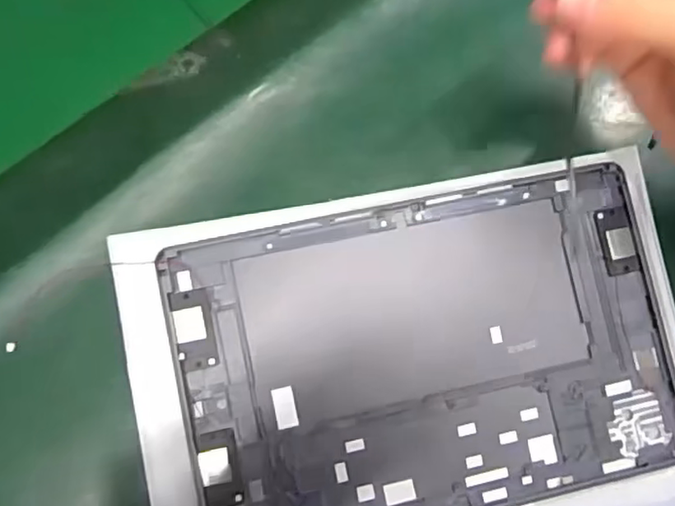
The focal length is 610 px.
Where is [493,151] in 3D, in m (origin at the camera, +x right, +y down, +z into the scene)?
(0.087, -0.056, 0.334)

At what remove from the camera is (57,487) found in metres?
0.32

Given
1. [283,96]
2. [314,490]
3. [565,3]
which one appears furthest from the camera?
[283,96]

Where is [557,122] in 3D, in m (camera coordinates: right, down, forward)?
(0.122, -0.073, 0.329)

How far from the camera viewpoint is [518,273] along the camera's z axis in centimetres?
32.3

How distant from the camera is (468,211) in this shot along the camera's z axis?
1.068ft

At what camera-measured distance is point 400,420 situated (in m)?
0.32

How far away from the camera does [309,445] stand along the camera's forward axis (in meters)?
0.31

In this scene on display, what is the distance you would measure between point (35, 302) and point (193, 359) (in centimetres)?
8.1

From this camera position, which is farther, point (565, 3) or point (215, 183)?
point (215, 183)

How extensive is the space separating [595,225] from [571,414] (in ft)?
0.34

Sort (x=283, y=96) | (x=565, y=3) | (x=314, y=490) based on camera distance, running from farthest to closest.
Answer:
(x=283, y=96) > (x=314, y=490) > (x=565, y=3)

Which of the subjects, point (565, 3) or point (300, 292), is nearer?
point (565, 3)

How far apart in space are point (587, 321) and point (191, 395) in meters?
0.21

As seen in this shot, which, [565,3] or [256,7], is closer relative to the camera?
[565,3]

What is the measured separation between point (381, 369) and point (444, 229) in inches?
3.23

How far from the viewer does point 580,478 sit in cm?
30.6

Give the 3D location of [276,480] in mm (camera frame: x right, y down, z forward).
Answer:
(-30, 115, 308)

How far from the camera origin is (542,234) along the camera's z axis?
324 mm

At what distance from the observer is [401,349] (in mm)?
322

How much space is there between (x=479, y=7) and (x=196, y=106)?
0.545ft

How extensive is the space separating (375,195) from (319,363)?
0.309ft

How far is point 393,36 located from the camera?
346mm
